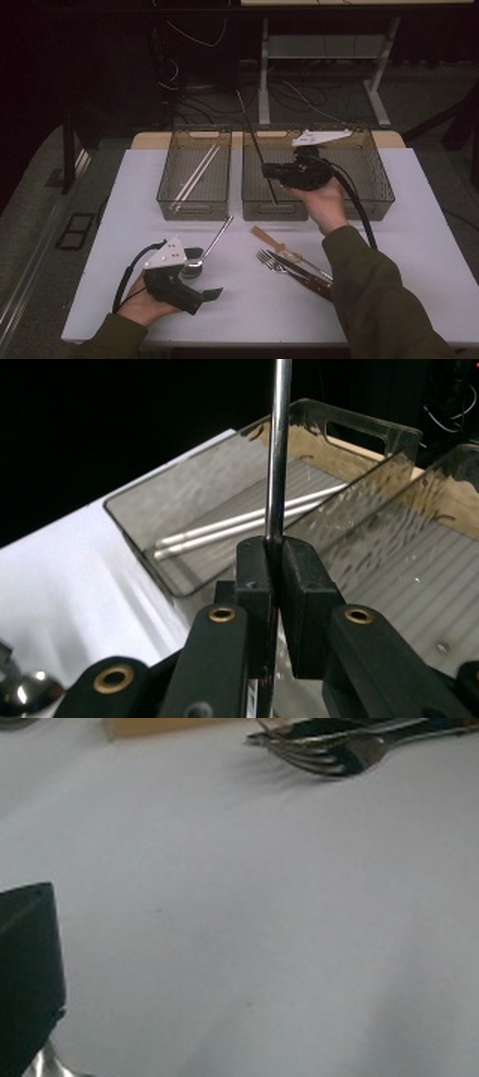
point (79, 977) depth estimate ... 15 centimetres
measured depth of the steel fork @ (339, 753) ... 21 centimetres
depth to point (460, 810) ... 20 centimetres
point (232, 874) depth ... 17 centimetres
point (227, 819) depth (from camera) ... 19 centimetres
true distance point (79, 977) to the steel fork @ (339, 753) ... 13 centimetres
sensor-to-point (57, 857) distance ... 17 centimetres
